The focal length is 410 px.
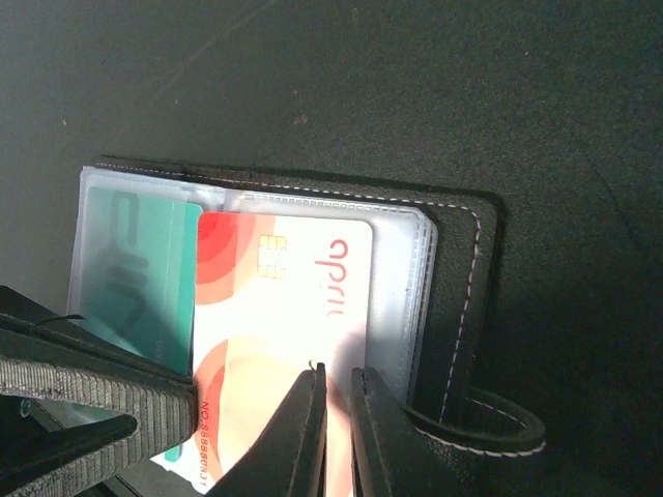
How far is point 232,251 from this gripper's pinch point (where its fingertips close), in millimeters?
47

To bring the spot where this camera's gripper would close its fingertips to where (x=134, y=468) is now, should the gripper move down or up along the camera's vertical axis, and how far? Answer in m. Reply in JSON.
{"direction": "down", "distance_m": 0.052}

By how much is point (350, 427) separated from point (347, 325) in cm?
2.2

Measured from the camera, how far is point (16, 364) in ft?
0.325

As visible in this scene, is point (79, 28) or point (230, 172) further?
point (79, 28)

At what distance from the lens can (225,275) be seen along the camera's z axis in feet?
0.372

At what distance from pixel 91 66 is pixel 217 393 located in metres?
0.144

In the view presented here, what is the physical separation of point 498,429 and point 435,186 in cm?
5.4

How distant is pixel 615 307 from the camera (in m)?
0.075

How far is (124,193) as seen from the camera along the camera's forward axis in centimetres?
13.6

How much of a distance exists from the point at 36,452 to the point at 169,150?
0.333 ft

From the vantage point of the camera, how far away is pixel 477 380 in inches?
3.47

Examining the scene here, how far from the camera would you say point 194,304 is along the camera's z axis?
0.123 meters

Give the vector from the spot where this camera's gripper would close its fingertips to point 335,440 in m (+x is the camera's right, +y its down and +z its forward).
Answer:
(-0.001, 0.012, 0.001)

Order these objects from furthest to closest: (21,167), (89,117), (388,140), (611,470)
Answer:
(21,167) → (89,117) → (388,140) → (611,470)

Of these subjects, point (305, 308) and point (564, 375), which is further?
point (305, 308)

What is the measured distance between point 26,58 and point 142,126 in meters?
0.105

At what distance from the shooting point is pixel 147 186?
13.1cm

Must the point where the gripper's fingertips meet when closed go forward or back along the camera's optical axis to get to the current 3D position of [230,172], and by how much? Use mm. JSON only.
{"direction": "forward", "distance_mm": 28}

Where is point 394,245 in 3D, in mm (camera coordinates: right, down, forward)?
(15, -1, 88)

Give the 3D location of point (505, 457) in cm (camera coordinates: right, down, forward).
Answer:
(3.2, 3.7, 7.2)

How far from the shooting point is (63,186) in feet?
0.592

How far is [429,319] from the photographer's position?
0.090 m

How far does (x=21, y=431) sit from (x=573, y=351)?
159 mm

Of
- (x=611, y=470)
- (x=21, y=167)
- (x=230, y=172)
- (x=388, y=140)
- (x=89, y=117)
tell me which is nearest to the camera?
(x=611, y=470)

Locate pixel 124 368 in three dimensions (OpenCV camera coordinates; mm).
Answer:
(-57, 33, 114)

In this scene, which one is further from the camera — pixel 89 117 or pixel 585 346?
pixel 89 117
